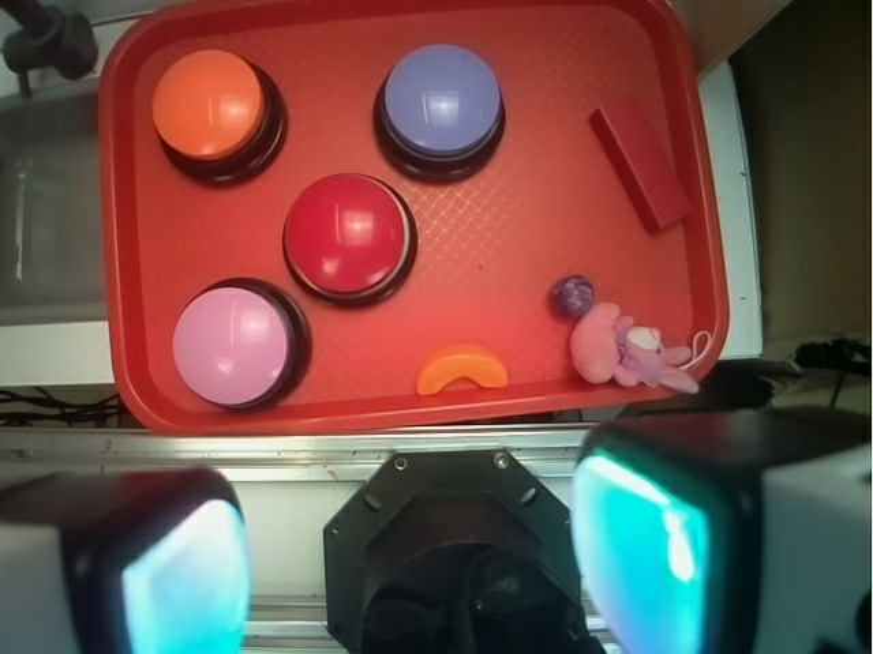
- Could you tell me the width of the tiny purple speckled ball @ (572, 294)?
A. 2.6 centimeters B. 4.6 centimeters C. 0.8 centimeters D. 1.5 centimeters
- A
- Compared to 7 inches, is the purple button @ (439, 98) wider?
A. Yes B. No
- B
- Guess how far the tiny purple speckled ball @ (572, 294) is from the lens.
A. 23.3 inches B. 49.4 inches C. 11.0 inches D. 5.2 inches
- C
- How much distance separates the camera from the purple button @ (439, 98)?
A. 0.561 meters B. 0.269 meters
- B
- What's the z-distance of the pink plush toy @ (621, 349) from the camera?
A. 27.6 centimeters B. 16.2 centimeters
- A
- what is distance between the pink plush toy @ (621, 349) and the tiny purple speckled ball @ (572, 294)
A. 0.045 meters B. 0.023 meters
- A
